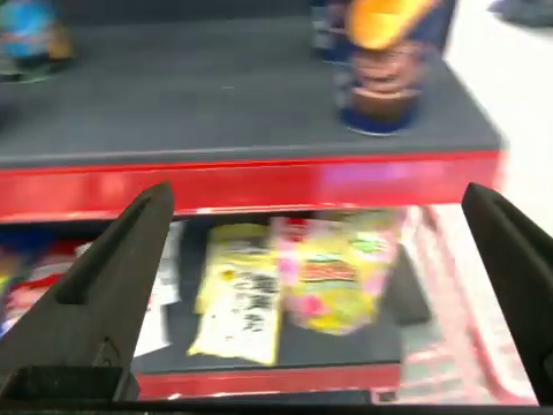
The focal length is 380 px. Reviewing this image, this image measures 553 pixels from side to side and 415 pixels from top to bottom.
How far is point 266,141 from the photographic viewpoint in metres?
0.284

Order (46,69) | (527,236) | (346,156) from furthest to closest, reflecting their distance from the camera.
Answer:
1. (46,69)
2. (346,156)
3. (527,236)

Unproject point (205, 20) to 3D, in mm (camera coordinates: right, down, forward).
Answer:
(-93, -244, 496)

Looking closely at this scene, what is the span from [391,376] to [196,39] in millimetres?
548

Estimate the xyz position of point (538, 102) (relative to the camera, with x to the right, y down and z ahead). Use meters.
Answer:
(1.479, -0.596, 2.086)

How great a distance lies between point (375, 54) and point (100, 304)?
229 mm

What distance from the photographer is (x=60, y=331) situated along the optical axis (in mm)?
73

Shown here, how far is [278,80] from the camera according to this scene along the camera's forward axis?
36.0 centimetres

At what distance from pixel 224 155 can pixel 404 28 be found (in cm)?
14.6

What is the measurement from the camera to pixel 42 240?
74.9 cm

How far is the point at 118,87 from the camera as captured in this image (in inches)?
14.32

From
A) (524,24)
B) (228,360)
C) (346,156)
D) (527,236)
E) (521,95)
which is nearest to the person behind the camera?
(527,236)

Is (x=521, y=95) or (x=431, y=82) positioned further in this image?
(x=521, y=95)

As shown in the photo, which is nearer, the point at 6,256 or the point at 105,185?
the point at 105,185

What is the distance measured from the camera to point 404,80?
9.91 inches

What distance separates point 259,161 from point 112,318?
0.670 ft

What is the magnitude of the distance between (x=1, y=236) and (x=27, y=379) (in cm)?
83.7

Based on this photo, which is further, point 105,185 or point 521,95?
point 521,95

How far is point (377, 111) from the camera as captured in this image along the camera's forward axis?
271 mm

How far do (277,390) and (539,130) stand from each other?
2.012 m

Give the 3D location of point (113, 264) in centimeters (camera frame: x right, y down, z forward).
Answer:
(-3.9, 1.4, 9.1)

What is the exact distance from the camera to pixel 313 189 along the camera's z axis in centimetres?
28.3

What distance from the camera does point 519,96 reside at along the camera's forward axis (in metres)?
2.126
